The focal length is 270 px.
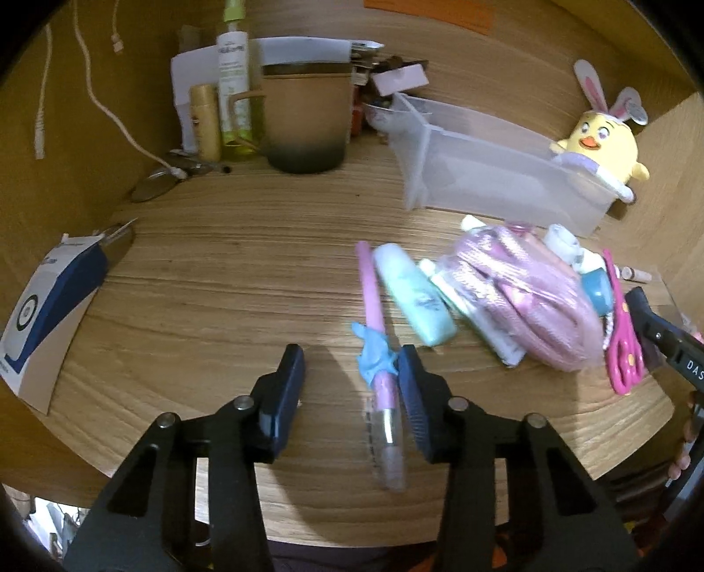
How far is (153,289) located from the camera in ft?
0.49

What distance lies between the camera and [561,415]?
109 mm

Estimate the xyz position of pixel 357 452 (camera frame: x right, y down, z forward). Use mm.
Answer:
(2, 74, 102)

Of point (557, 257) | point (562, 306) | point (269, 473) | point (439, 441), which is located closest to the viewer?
point (439, 441)

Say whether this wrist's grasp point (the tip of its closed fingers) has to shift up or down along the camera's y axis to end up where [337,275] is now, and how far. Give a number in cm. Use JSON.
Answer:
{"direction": "up", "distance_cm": 4.0}

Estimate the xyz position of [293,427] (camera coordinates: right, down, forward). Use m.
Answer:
(-0.026, 0.064, 0.108)

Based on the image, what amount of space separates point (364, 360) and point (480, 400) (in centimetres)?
6.5

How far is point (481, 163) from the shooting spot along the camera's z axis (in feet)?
0.61

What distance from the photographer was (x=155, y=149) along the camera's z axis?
257mm

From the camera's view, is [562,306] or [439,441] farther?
[562,306]

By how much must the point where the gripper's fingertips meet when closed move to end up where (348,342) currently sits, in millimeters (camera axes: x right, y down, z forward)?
(-1, -5, 8)

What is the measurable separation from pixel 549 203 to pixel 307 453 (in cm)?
29.0

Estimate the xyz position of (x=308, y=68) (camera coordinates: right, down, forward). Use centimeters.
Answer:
(-3.7, -18.1, 17.2)

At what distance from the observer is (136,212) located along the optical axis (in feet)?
0.69

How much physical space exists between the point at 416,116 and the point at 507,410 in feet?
0.71

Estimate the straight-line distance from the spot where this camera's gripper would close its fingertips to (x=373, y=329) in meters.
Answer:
0.02

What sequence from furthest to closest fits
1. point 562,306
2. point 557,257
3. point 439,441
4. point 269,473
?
1. point 557,257
2. point 562,306
3. point 269,473
4. point 439,441

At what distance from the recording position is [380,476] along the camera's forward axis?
0.305ft

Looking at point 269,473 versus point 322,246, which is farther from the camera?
point 322,246

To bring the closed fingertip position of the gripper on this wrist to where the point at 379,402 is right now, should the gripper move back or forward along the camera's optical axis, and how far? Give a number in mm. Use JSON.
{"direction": "back", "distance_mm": 22}

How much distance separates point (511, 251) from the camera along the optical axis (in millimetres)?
147

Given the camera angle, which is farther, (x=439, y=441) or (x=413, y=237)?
(x=413, y=237)

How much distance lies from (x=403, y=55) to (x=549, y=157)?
0.28 metres

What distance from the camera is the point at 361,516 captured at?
82 mm

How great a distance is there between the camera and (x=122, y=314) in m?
0.14

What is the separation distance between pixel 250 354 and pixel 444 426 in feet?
0.33

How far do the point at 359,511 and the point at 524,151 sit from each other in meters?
0.45
